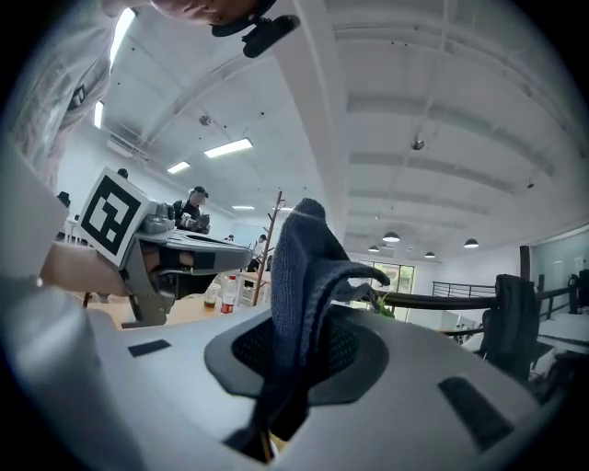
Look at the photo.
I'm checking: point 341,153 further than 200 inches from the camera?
No
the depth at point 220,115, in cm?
206 centimeters
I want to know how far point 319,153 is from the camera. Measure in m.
1.25 meters
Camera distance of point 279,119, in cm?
216 centimeters
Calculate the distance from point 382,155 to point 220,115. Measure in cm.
345 centimeters
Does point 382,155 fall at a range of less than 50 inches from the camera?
No
